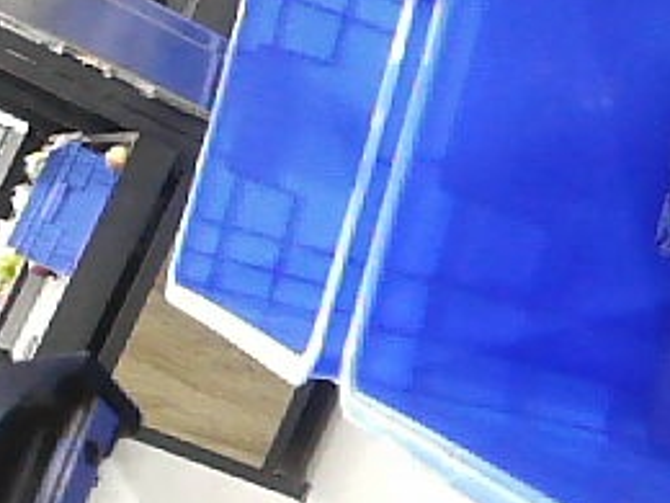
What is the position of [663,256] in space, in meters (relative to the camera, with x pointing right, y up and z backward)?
(0.161, -0.002, -0.612)

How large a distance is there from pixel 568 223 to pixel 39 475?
414mm

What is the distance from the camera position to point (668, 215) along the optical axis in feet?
1.947

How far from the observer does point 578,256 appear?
0.598 metres

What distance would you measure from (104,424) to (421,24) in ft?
1.398

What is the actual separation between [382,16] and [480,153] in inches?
17.98

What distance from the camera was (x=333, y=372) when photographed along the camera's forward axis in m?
0.627

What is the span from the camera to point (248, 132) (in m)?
1.001

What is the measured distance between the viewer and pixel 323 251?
3.324 ft

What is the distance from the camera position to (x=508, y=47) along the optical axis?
22.90 inches

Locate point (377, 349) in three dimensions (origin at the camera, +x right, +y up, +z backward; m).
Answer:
(0.019, -0.044, -0.570)

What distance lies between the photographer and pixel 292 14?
100.4 centimetres

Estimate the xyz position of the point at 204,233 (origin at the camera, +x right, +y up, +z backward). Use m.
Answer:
(-0.099, 0.013, -0.995)

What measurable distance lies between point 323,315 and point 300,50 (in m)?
0.426

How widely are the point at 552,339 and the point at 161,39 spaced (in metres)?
0.520

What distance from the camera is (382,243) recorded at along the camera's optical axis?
0.570 metres

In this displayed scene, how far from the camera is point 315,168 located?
1.011m
